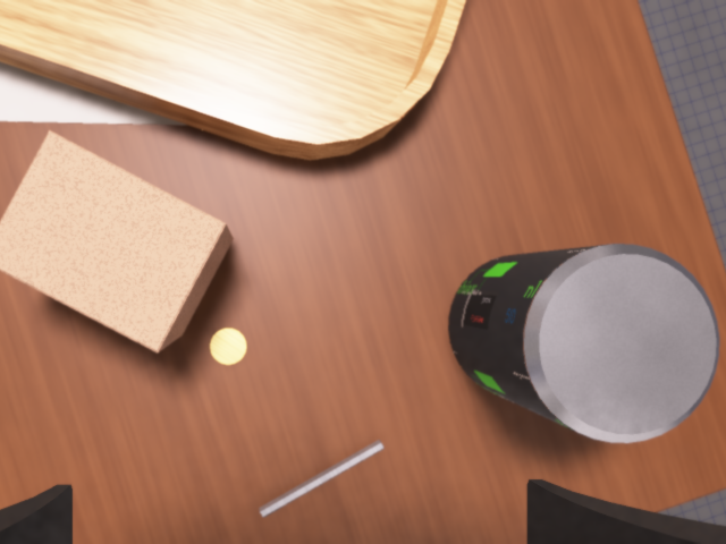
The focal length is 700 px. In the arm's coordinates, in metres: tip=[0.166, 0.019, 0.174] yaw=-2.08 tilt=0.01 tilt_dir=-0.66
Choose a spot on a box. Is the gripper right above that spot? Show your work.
Box: pixel (108, 244)
Where the gripper would land: (275, 380)
Offset right in the image ~ -0.067 m
Offset up in the image ~ 0.066 m
Image right, in the arm's axes = (cos(yaw), sin(yaw)) = (cos(-2.08), sin(-2.08)) = (-0.487, -0.873)
Image up, in the arm's axes = (-sin(yaw), cos(yaw)) = (0.873, -0.487)
Move = offset right * image right + offset up * image up = -0.067 * (-0.487, -0.873) + 0.066 * (0.873, -0.487) = (0.090, 0.026) m
Goal = tip + move = (0.166, 0.019) + (0.090, 0.026) = (0.256, 0.045) m
Length of the move = sqrt(0.090**2 + 0.026**2) = 0.094 m
Lined up (within 0.02 m)? 0.094 >= 0.02, so no
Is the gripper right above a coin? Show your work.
Coin: pixel (228, 346)
Where the gripper would land: (275, 380)
Offset right in the image ~ -0.024 m
Offset up in the image ~ 0.019 m
Image right, in the arm's axes = (cos(yaw), sin(yaw)) = (cos(-2.08), sin(-2.08)) = (-0.487, -0.873)
Image up, in the arm's axes = (-sin(yaw), cos(yaw)) = (0.873, -0.487)
Move = offset right * image right + offset up * image up = -0.024 * (-0.487, -0.873) + 0.019 * (0.873, -0.487) = (0.028, 0.012) m
Goal = tip + move = (0.166, 0.019) + (0.028, 0.012) = (0.194, 0.031) m
Length of the move = sqrt(0.028**2 + 0.012**2) = 0.030 m
Lined up (within 0.02 m)? 0.030 >= 0.02, so no
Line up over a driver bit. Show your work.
Driver bit: pixel (321, 478)
Where the gripper would land: (275, 380)
Offset right in the image ~ 0.023 m
Offset up in the image ~ -0.049 m
Image right, in the arm's axes = (cos(yaw), sin(yaw)) = (cos(-2.08), sin(-2.08)) = (-0.487, -0.873)
Image up, in the arm's axes = (-sin(yaw), cos(yaw)) = (0.873, -0.487)
Move = offset right * image right + offset up * image up = 0.023 * (-0.487, -0.873) + (-0.049) * (0.873, -0.487) = (-0.054, 0.004) m
Goal = tip + move = (0.166, 0.019) + (-0.054, 0.004) = (0.112, 0.023) m
Length of the move = sqrt((-0.054)**2 + 0.004**2) = 0.054 m
Lined up before moving (within 0.02 m)? 0.054 >= 0.02, so no
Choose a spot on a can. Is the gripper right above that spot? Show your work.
Can: pixel (589, 338)
Where the gripper would land: (275, 380)
Offset right in the image ~ 0.111 m
Offset up in the image ~ 0.031 m
Image right, in the arm's axes = (cos(yaw), sin(yaw)) = (cos(-2.08), sin(-2.08)) = (-0.487, -0.873)
Image up, in the arm's axes = (-sin(yaw), cos(yaw)) = (0.873, -0.487)
Move = offset right * image right + offset up * image up = 0.111 * (-0.487, -0.873) + 0.031 * (0.873, -0.487) = (-0.027, -0.112) m
Goal = tip + move = (0.166, 0.019) + (-0.027, -0.112) = (0.139, -0.093) m
Length of the move = sqrt((-0.027)**2 + (-0.112)**2) = 0.115 m
Lined up (within 0.02 m)? 0.115 >= 0.02, so no
